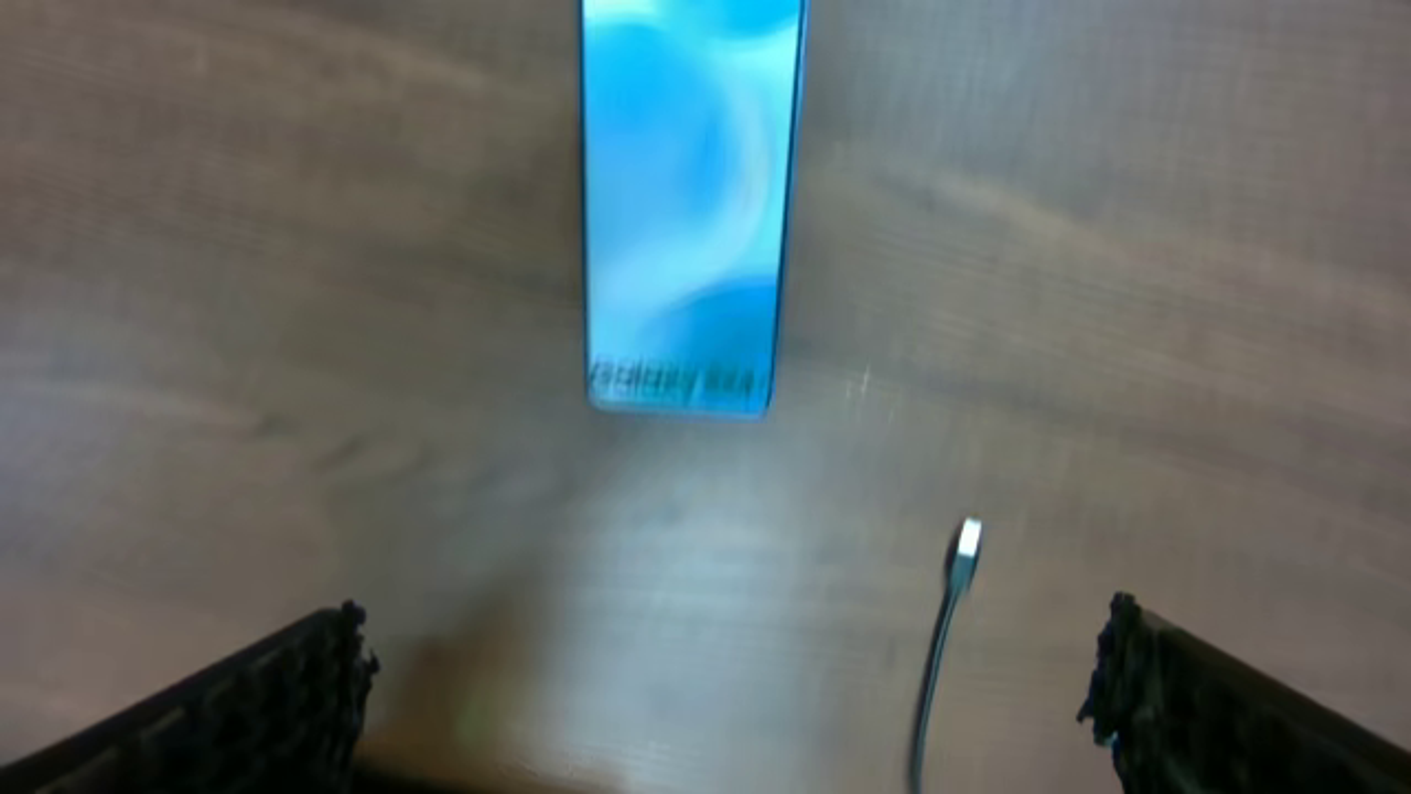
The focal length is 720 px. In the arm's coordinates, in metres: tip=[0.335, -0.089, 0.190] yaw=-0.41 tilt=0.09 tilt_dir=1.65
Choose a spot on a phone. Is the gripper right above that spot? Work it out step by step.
Phone: pixel (688, 201)
Spot straight below the gripper: (727, 306)
Offset right in the picture ≈ -0.015 m
Offset up in the picture ≈ 0.038 m
Picture right, in the arm's axes = (cos(yaw), sin(yaw)) = (cos(-0.41), sin(-0.41)) = (0.917, -0.399)
Picture up, in the arm's axes = (-sin(yaw), cos(yaw)) = (0.399, 0.917)
Move = offset right * picture right + offset up * picture up = -0.015 * (0.917, -0.399) + 0.038 * (0.399, 0.917) = (0.001, 0.041) m
Target = tip + move = (0.335, -0.089) + (0.001, 0.041) = (0.336, -0.048) m
Distance to move = sqrt(0.001^2 + 0.041^2) = 0.041 m
Lined up (within 0.02 m)? 0.041 >= 0.02, so no
